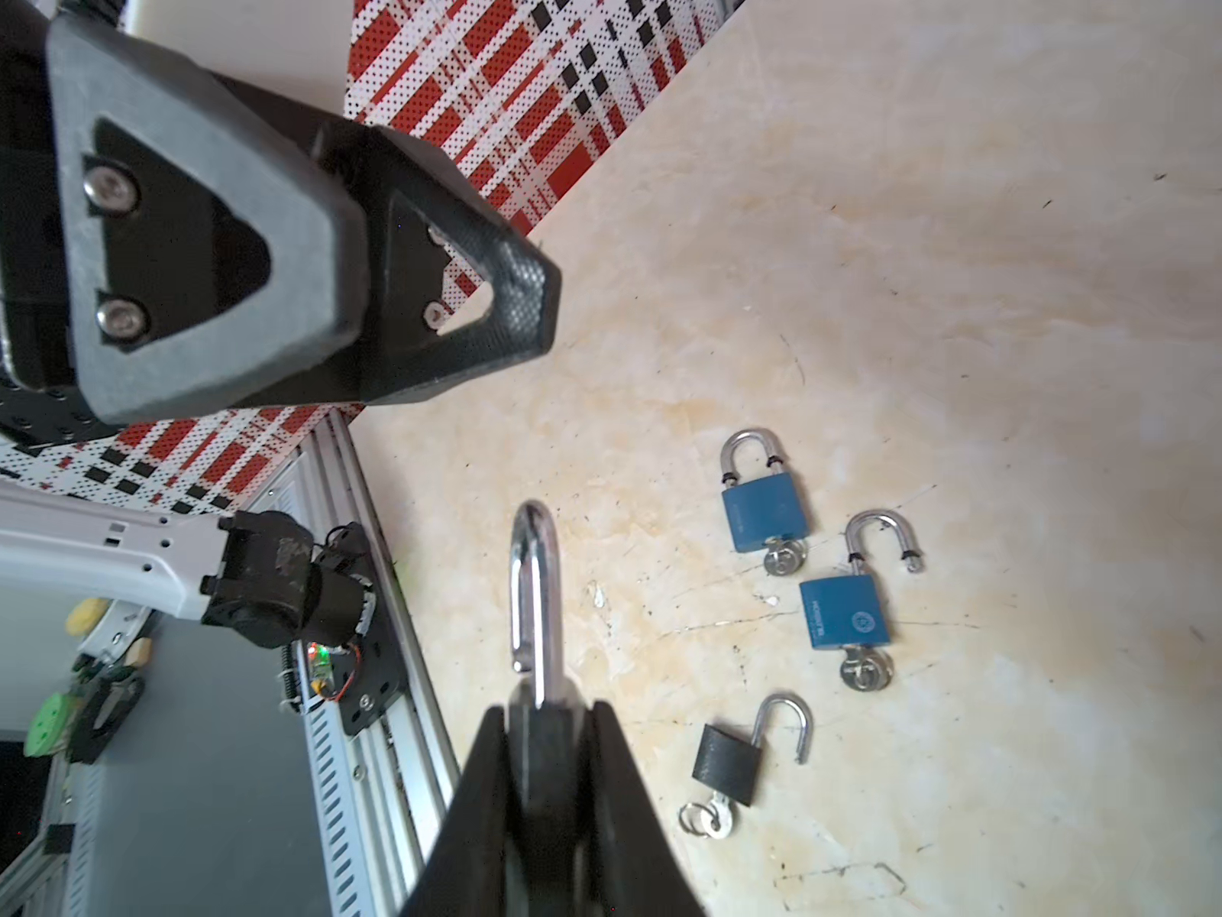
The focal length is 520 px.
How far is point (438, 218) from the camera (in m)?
0.108
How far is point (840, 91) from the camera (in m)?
0.468
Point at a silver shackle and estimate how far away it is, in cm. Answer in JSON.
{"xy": [888, 517], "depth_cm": 29.6}
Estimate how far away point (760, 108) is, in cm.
51.4
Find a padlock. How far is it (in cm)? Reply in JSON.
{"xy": [761, 504], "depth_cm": 32.8}
